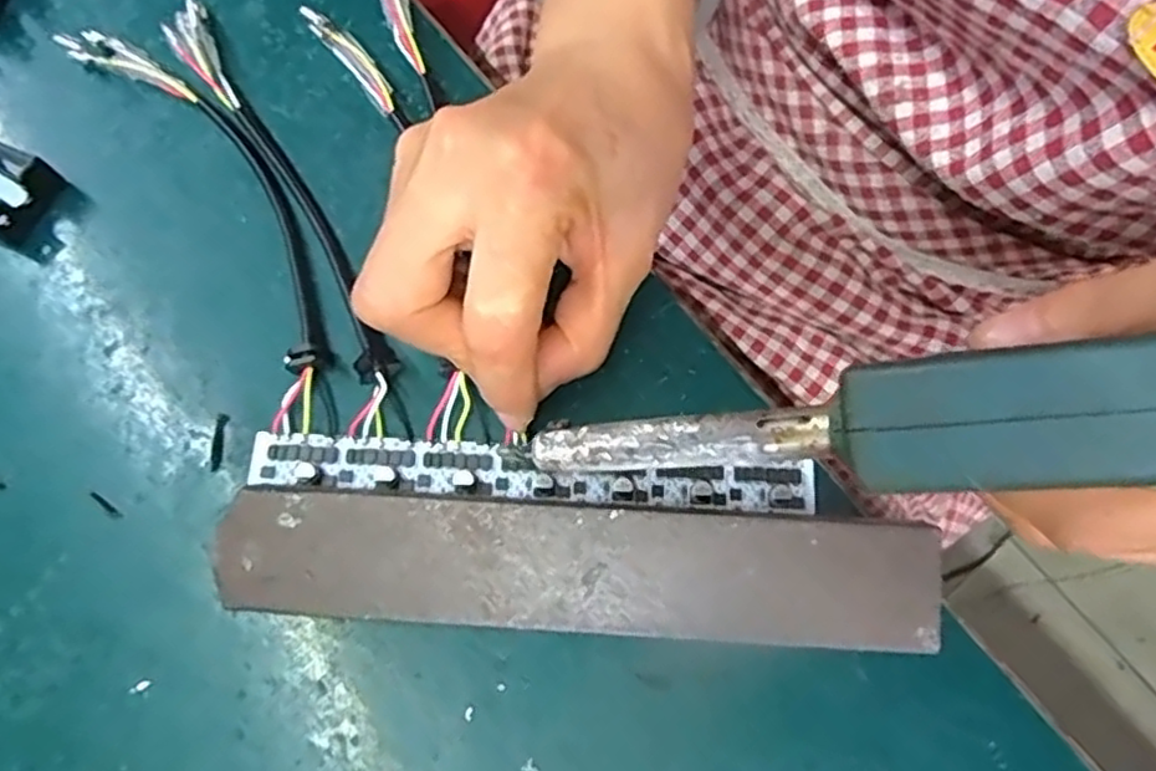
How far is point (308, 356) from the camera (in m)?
0.269
